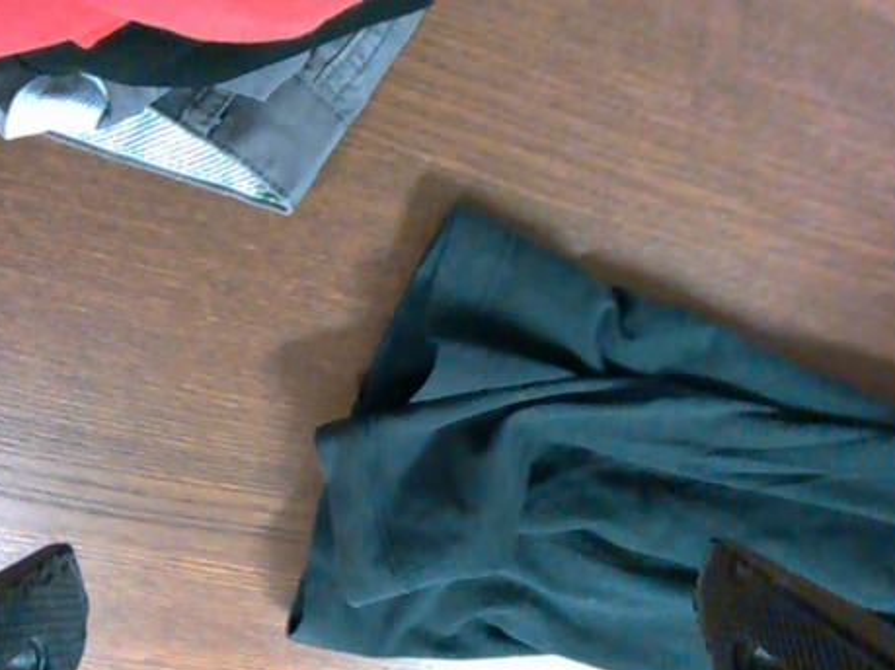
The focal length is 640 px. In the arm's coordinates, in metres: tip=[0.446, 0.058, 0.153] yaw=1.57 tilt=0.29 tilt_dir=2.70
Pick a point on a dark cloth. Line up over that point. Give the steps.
Dark cloth: at (578, 435)
Spot straight below the gripper: (341, 357)
Error right in the image: about 0.093 m
Error up in the image: about -0.029 m
Image right, in the arm's axes = (cos(yaw), sin(yaw)) = (cos(1.57), sin(1.57)) = (0.001, 1.000)
Image up, in the arm's axes = (-sin(yaw), cos(yaw)) = (-1.000, 0.001)
Move = error right * image right + error up * image up = 0.093 * (0.001, 1.000) + (-0.029) * (-1.000, 0.001) = (0.029, 0.093) m
Target = tip + move = (0.446, 0.058) + (0.029, 0.093) = (0.475, 0.151) m
Distance to move = sqrt(0.029^2 + 0.093^2) = 0.097 m
Lined up already (within 0.02 m)? 0.097 >= 0.02, so no
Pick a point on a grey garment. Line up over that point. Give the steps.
Grey garment: at (240, 145)
Spot straight below the gripper: (341, 357)
Error right in the image: about -0.034 m
Error up in the image: about 0.078 m
Image right, in the arm's axes = (cos(yaw), sin(yaw)) = (cos(1.57), sin(1.57)) = (0.001, 1.000)
Image up, in the arm's axes = (-sin(yaw), cos(yaw)) = (-1.000, 0.001)
Move = error right * image right + error up * image up = -0.034 * (0.001, 1.000) + 0.078 * (-1.000, 0.001) = (-0.078, -0.034) m
Target = tip + move = (0.446, 0.058) + (-0.078, -0.034) = (0.368, 0.024) m
Distance to move = sqrt((-0.078)^2 + (-0.034)^2) = 0.085 m
Lined up already (within 0.02 m)? 0.085 >= 0.02, so no
